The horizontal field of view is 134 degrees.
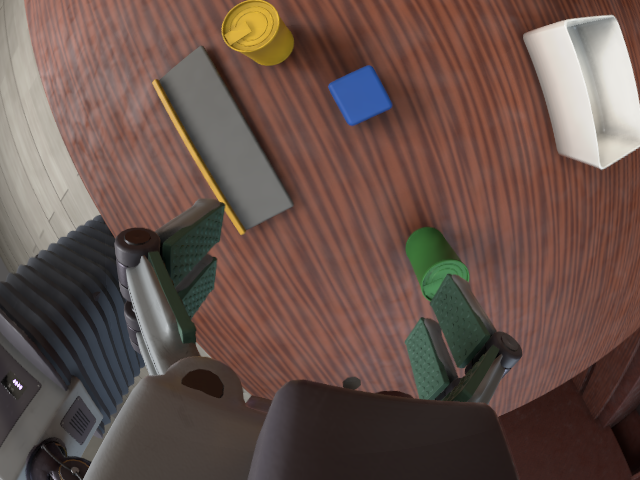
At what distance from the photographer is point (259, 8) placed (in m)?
0.18

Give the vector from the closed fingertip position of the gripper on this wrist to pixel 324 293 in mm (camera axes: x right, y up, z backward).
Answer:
(3, -58, -267)

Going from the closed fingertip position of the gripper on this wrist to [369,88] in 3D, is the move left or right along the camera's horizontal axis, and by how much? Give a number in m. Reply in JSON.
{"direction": "right", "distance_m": 0.045}

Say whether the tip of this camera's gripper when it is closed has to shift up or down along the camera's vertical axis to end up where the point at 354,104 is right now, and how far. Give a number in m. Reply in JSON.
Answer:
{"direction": "up", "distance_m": 0.153}

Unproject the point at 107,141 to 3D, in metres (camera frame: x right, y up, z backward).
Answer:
(-0.332, 0.154, -0.318)

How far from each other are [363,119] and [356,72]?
48 mm

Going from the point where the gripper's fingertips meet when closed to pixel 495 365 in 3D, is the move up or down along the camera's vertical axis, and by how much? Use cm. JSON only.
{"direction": "down", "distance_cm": 2.1}

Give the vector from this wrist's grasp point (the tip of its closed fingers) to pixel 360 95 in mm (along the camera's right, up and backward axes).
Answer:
(36, 161, -104)

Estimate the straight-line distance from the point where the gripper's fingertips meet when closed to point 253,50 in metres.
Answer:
0.21

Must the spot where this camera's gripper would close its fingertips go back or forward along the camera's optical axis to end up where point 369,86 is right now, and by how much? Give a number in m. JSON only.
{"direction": "forward", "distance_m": 0.099}

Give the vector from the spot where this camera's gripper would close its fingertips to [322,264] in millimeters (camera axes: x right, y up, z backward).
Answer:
(0, -13, -246)

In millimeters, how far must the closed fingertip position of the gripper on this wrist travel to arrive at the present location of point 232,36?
232

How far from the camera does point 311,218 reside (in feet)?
1.15

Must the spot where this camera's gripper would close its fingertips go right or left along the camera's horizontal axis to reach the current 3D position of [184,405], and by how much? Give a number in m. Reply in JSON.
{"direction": "left", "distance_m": 0.026}

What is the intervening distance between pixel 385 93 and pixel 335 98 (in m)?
0.05

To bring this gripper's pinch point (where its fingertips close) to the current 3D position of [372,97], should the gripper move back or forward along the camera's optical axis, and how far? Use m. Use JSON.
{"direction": "forward", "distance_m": 0.104}

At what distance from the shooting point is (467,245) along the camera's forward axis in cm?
35.1

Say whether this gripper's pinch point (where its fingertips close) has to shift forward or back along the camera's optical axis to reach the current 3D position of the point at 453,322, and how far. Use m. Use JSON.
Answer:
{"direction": "back", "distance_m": 0.025}

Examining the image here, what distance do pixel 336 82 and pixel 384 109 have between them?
0.177 ft

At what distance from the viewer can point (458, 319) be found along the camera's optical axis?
4.19 inches
